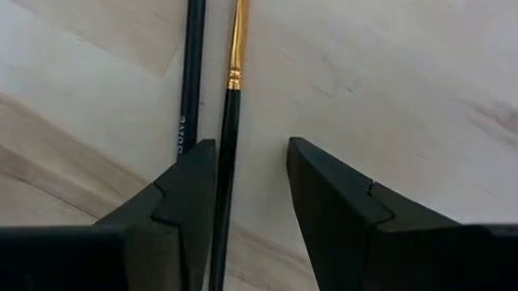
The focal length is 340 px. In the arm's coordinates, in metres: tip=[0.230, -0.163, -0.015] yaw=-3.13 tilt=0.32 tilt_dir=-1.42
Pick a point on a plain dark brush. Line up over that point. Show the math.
Plain dark brush: pixel (194, 50)
Spot straight below the gripper: (260, 158)
Error right in the image ≈ -0.021 m
Error up in the image ≈ 0.034 m
Image right, in the arm's axes = (cos(yaw), sin(yaw)) = (cos(-3.13), sin(-3.13)) = (-1.000, -0.012)
Image up, in the arm's axes = (-sin(yaw), cos(yaw)) = (0.012, -1.000)
Move = error right * image right + error up * image up = -0.021 * (-1.000, -0.012) + 0.034 * (0.012, -1.000) = (0.021, -0.034) m
Goal = tip + move = (0.230, -0.163) + (0.021, -0.034) = (0.251, -0.197) m
Length of the move = sqrt(0.021^2 + (-0.034)^2) = 0.040 m
Lined up to begin with (within 0.02 m)? 0.040 >= 0.02, so no
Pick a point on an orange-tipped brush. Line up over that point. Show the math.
Orange-tipped brush: pixel (234, 70)
Spot straight below the gripper: (260, 158)
Error right in the image ≈ -0.008 m
Error up in the image ≈ 0.028 m
Image right, in the arm's axes = (cos(yaw), sin(yaw)) = (cos(-3.13), sin(-3.13)) = (-1.000, -0.012)
Image up, in the arm's axes = (-sin(yaw), cos(yaw)) = (0.012, -1.000)
Move = error right * image right + error up * image up = -0.008 * (-1.000, -0.012) + 0.028 * (0.012, -1.000) = (0.008, -0.028) m
Goal = tip + move = (0.230, -0.163) + (0.008, -0.028) = (0.238, -0.191) m
Length of the move = sqrt(0.008^2 + (-0.028)^2) = 0.029 m
Lined up to begin with (within 0.02 m)? 0.029 >= 0.02, so no
